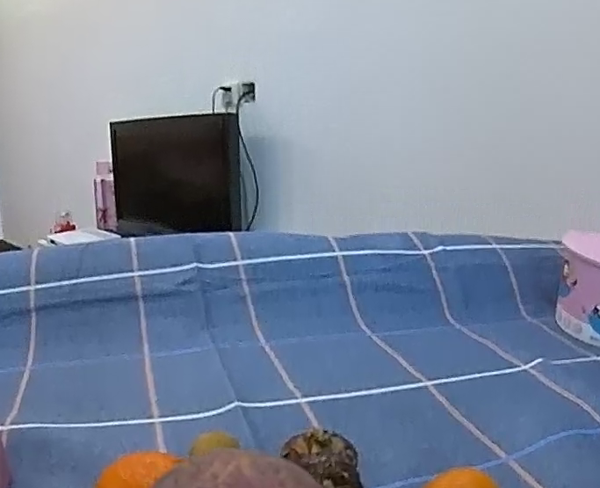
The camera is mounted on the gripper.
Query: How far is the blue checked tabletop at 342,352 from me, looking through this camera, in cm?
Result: 39.3cm
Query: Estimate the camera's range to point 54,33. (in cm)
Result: 279.4cm
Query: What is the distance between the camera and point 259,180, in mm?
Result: 1825mm
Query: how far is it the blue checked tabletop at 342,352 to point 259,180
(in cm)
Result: 147.1cm
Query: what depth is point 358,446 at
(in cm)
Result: 27.2cm
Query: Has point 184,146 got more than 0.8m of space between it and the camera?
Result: yes
